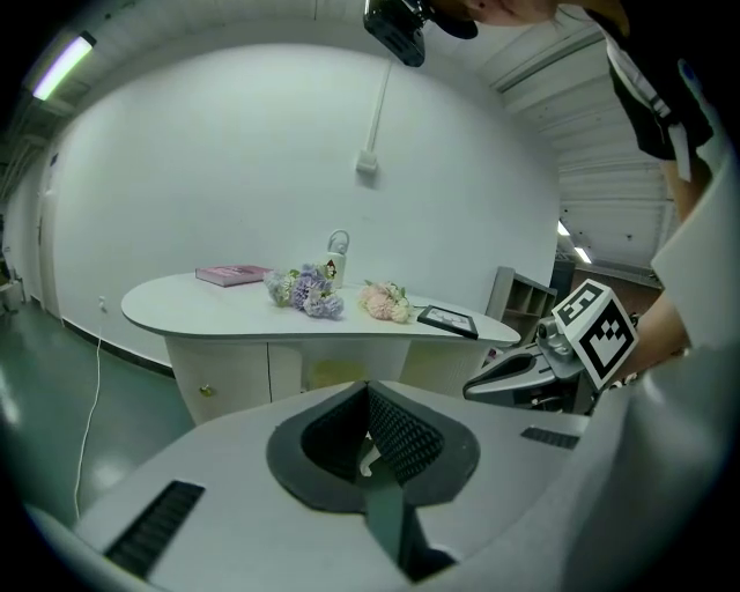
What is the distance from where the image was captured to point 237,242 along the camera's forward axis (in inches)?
26.42

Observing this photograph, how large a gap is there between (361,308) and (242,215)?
711 mm

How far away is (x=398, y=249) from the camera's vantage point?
843mm

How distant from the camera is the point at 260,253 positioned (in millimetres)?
709

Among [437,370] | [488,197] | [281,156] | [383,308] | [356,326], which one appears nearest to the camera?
[356,326]

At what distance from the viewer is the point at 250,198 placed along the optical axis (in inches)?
25.15

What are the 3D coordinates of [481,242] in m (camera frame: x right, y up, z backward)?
(0.695, 0.335, -0.942)

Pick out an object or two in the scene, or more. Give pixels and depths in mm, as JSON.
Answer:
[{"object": "table", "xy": [209, 311], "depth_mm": 252}]

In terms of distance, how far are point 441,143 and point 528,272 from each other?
1164 mm

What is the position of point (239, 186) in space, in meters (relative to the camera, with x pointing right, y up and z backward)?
(-0.589, 0.503, -0.613)

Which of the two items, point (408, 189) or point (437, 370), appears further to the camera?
point (408, 189)

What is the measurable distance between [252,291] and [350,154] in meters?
0.746

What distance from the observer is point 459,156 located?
78.6 centimetres

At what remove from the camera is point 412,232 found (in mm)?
839

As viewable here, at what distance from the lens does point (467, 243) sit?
92.1 centimetres

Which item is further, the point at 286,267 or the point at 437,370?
the point at 286,267

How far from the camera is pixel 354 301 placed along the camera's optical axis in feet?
1.698

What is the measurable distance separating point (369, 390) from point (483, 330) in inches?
19.45
